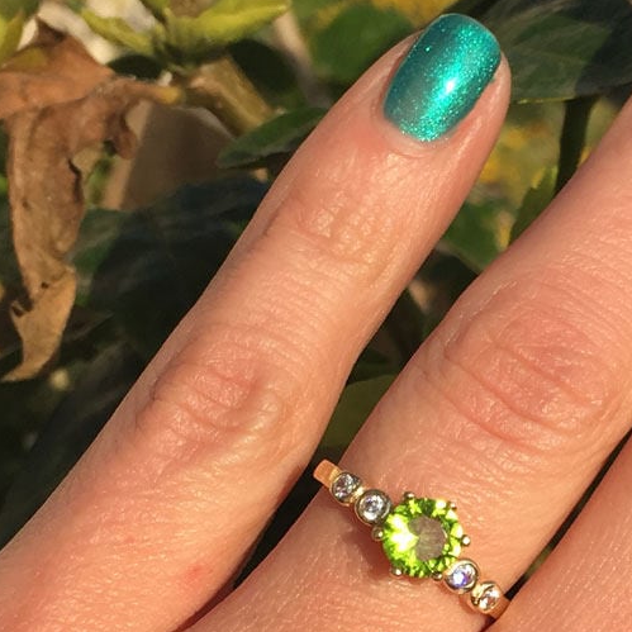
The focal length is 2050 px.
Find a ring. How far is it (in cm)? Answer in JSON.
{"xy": [417, 537], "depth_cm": 16.6}
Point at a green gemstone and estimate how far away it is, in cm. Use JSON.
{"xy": [422, 537], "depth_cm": 16.6}
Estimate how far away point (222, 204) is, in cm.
19.5
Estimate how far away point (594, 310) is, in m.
0.172
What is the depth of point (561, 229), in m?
0.174
